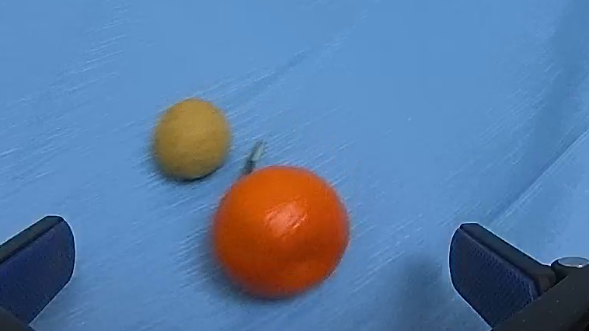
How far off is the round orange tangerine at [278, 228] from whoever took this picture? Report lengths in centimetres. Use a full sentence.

From the viewpoint of this photo, the round orange tangerine at [278, 228] is 14.3 centimetres away.

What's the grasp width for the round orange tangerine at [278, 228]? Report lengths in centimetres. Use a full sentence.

The round orange tangerine at [278, 228] is approximately 3.6 centimetres in width.

